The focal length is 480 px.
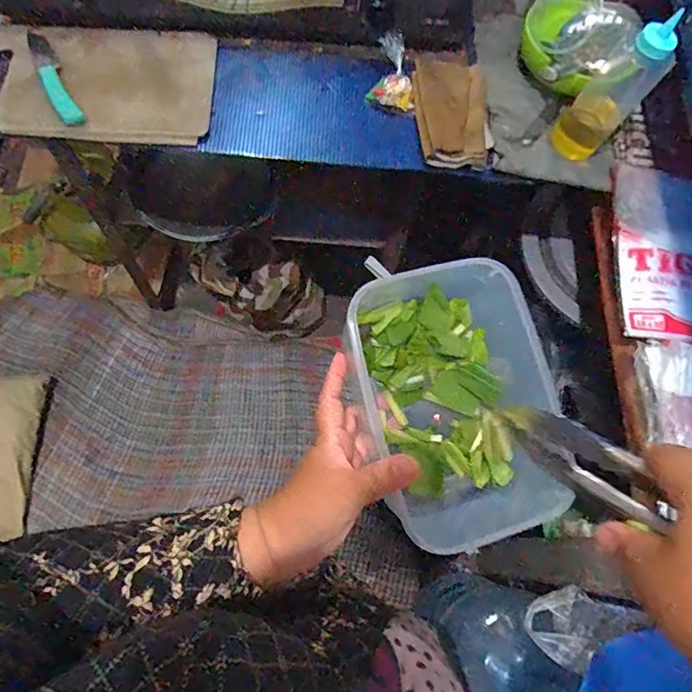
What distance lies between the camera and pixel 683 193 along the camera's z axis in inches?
26.15

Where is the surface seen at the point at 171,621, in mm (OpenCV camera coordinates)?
(-104, 164, 278)

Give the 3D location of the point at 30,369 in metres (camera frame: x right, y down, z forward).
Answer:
(-0.845, 0.066, 1.245)

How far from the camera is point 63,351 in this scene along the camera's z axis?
1279 millimetres

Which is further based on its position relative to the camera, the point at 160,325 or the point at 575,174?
the point at 160,325

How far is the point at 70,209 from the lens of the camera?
4.024 ft

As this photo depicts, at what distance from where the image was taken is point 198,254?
47.77 inches

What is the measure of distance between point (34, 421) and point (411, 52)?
3.863 ft

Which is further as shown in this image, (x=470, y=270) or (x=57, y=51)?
(x=57, y=51)

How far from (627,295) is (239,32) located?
26.30 inches

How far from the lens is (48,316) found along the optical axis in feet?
4.32

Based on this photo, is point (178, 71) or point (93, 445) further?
point (93, 445)

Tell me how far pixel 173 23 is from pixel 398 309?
1.946ft

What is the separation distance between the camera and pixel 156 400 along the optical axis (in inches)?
48.66

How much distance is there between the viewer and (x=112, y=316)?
1.31 metres

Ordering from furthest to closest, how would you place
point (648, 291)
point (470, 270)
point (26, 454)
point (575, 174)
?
point (26, 454)
point (575, 174)
point (648, 291)
point (470, 270)

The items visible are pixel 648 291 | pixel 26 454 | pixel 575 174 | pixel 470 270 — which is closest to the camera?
pixel 470 270

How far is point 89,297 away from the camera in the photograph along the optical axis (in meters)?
1.33

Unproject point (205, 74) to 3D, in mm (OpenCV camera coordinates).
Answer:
(-206, -395, 694)

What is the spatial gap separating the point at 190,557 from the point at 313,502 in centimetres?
8.6

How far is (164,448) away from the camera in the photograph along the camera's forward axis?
1.21m

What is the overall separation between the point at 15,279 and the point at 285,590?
1461mm

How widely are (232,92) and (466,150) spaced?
343 millimetres
